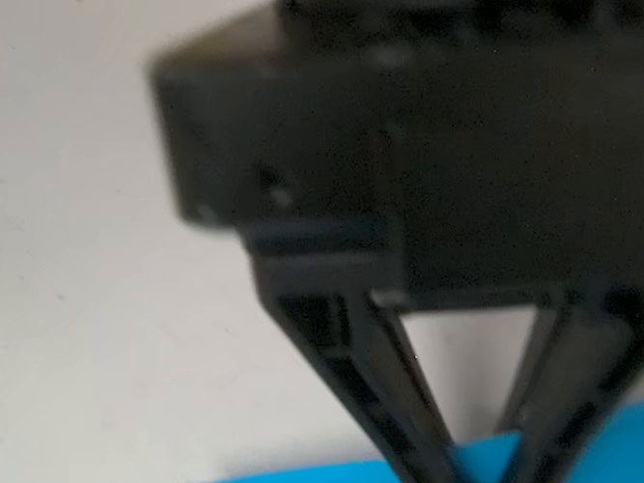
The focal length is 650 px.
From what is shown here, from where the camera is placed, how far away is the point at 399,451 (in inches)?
4.55

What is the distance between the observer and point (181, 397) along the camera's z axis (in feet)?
0.546

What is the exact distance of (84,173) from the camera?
0.215 metres

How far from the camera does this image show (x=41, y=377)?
6.96 inches

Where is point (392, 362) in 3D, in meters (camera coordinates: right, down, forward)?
(0.013, 0.020, 0.109)

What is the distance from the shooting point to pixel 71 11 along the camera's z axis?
0.264m

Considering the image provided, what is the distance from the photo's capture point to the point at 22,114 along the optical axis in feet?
0.773

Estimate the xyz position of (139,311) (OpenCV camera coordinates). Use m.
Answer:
(-0.049, 0.019, 0.183)

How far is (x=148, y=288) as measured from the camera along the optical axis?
18.7 cm

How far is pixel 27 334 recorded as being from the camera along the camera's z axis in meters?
0.185

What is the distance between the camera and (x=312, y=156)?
6.8cm

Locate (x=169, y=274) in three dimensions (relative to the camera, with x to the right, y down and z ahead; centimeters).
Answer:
(-4.2, 1.0, 18.8)
